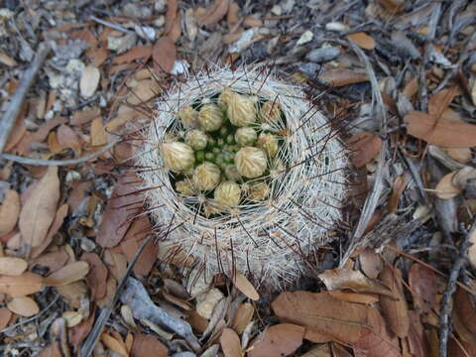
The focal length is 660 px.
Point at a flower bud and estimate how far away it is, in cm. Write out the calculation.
Pixel: (241, 110)
Edge pixels: (232, 92), (247, 125)
Size in pixels = sqrt((247 - 232)^2 + (125 - 92)^2) = 36 px
Physical size ≈ 1.5 cm
Distance from the camera = focal length * physical size / size in pixels = 660 * 1.5 / 36 = 27.5 cm
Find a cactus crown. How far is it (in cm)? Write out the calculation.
Pixel: (244, 173)
Edge pixels: (178, 81), (305, 264)
Size in pixels = sqrt((305 - 178)^2 + (264 - 81)^2) = 223 px
Physical size ≈ 9.6 cm
Distance from the camera = focal length * physical size / size in pixels = 660 * 9.6 / 223 = 28.4 cm
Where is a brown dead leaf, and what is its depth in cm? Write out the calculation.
Pixel: (322, 315)
Edge pixels: (273, 302), (366, 327)
Size in pixels = sqrt((366 - 273)^2 + (327 - 302)^2) = 96 px
Physical size ≈ 4.7 cm
Distance from the camera = focal length * physical size / size in pixels = 660 * 4.7 / 96 = 32.3 cm
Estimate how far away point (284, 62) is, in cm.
36.2
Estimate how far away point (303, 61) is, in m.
0.36
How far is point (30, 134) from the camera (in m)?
0.38
